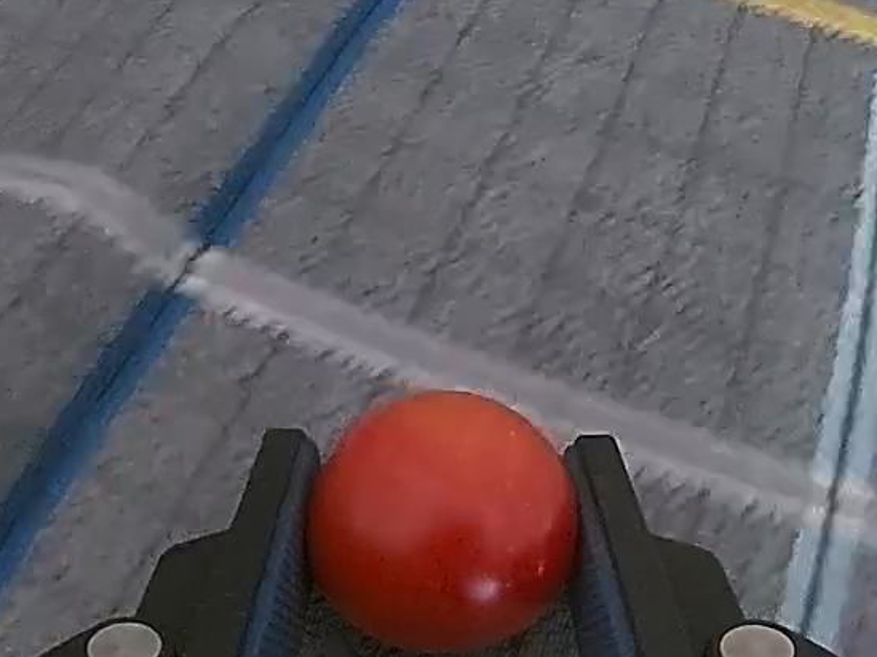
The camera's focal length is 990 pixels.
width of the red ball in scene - 3.0 centimetres
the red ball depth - 9.8 centimetres
